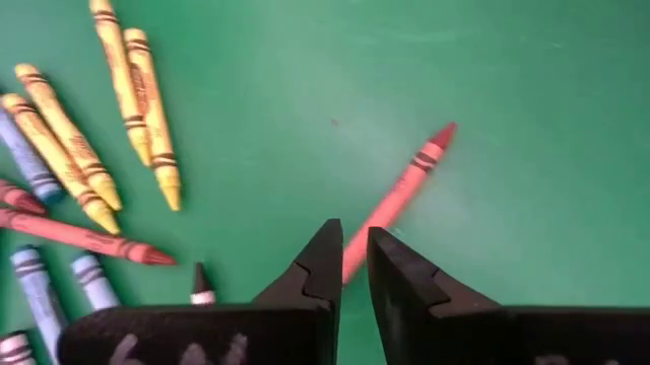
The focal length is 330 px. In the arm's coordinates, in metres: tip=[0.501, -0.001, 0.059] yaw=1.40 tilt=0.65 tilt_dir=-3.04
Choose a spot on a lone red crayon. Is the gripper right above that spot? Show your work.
Lone red crayon: at (399, 198)
Where the gripper would land: (367, 246)
Gap right in the picture ~ 0.014 m
Gap up in the picture ~ 0.020 m
Picture right, in the arm's axes = (cos(yaw), sin(yaw)) = (cos(1.40), sin(1.40)) = (0.170, 0.985)
Picture up, in the arm's axes = (-sin(yaw), cos(yaw)) = (-0.985, 0.170)
Move = gap right * picture right + gap up * picture up = 0.014 * (0.170, 0.985) + 0.020 * (-0.985, 0.170) = (-0.017, 0.017) m
New position = tip + move = (0.501, -0.001) + (-0.017, 0.017) = (0.484, 0.016) m
Length of the move = sqrt((-0.017)**2 + 0.017**2) = 0.024 m
Lined up (within 0.02 m)? 0.024 >= 0.02, so no
